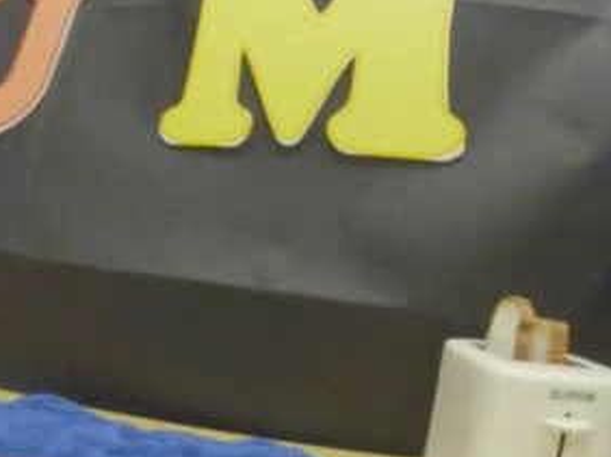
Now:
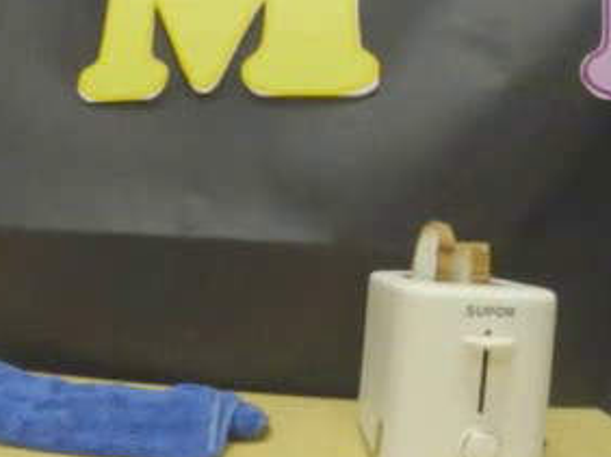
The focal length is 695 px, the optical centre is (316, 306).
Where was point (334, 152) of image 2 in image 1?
[415, 215]
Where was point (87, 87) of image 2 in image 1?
[169, 129]
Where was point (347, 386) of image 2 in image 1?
[413, 446]
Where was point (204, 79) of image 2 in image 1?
[289, 131]
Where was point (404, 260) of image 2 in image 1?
[478, 330]
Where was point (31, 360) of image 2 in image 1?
[94, 396]
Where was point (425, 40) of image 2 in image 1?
[512, 108]
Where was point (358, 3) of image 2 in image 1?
[448, 66]
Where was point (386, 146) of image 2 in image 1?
[467, 212]
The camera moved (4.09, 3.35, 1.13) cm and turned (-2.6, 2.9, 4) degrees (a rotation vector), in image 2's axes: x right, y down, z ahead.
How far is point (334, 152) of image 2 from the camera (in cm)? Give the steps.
Match in image 1: (415, 215)
Lens distortion: too large to triangulate
Depth by eye ≈ 70.8 cm
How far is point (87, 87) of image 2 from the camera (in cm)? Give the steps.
Match in image 1: (169, 129)
Lens distortion: too large to triangulate
Depth by eye ≈ 76.3 cm
